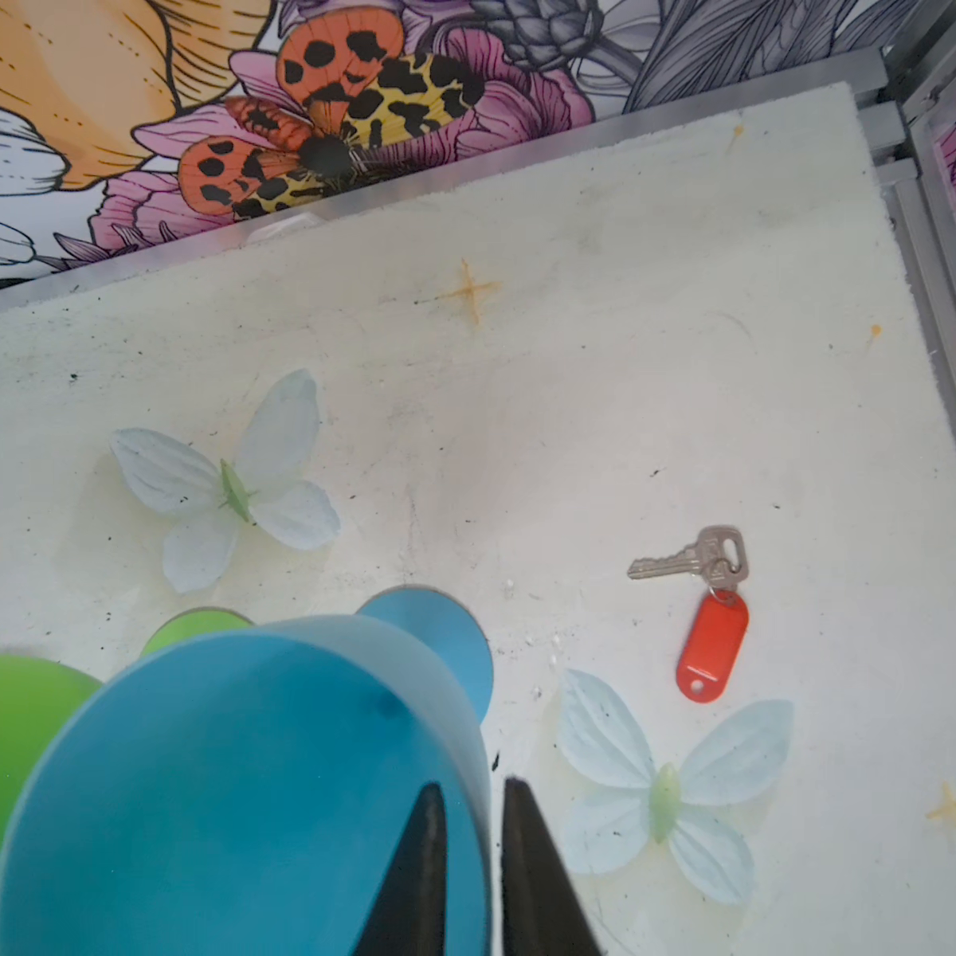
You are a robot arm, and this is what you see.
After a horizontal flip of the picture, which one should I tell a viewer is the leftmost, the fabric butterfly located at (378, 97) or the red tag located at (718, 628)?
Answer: the red tag
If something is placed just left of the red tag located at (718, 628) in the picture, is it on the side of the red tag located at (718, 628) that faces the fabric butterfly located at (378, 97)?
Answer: yes
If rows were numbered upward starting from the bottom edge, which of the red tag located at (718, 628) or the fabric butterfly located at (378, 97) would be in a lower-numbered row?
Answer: the red tag
